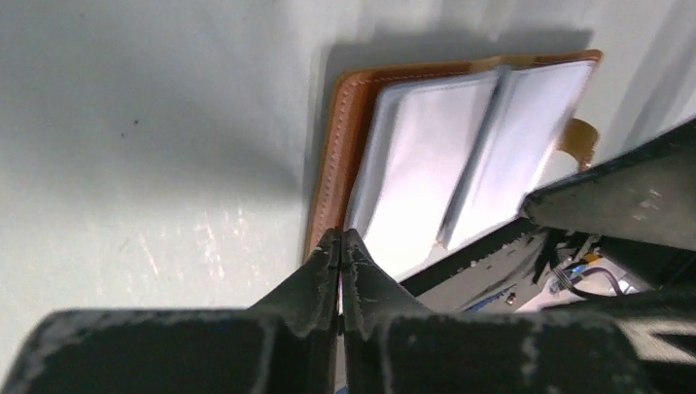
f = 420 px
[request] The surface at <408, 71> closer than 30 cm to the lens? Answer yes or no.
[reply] Yes
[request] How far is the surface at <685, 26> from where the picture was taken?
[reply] ~26.8 cm
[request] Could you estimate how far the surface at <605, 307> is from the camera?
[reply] ~12.6 cm
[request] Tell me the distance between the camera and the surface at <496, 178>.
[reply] ~20.7 cm
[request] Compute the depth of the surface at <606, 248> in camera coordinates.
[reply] ~37.0 cm
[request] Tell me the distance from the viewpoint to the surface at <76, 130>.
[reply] ~9.4 cm
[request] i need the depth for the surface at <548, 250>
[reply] ~34.7 cm
